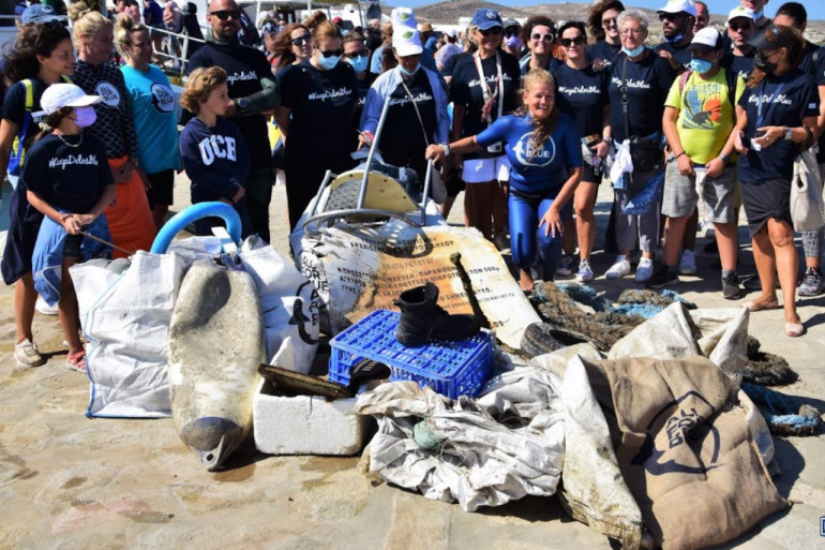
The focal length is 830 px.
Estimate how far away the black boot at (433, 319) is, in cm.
388.5
